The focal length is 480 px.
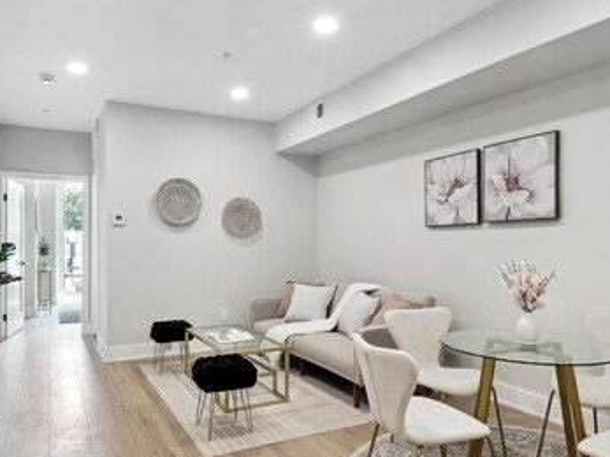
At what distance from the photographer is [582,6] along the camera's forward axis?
2.63m

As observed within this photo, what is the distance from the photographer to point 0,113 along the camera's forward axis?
5.68 metres

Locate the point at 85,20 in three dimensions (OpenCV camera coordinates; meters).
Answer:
(-1.50, -1.42, 3.33)

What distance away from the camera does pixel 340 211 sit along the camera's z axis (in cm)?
584

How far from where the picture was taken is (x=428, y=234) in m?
4.48

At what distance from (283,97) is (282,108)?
38 cm

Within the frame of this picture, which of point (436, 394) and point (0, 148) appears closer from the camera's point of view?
point (436, 394)

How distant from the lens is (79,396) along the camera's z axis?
12.9 ft

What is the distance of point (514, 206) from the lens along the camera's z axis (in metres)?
3.68

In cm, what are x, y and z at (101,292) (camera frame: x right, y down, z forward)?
(-235, 75, 551)

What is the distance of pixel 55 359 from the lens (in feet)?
17.0

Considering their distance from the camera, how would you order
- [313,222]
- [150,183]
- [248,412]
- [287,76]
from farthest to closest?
[313,222]
[150,183]
[287,76]
[248,412]

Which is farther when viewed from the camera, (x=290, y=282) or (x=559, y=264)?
(x=290, y=282)

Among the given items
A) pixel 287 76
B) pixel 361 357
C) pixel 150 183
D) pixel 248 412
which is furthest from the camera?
pixel 150 183

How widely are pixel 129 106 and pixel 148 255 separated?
5.35 ft

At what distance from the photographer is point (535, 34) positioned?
2864 mm

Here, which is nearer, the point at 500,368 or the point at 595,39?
the point at 595,39

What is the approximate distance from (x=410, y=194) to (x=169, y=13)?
105 inches

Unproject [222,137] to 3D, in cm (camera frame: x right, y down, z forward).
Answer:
(-98, -106, 578)

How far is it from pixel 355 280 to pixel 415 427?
3380mm

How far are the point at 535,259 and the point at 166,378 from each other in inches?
130

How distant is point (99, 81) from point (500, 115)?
140 inches

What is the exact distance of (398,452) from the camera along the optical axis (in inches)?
113
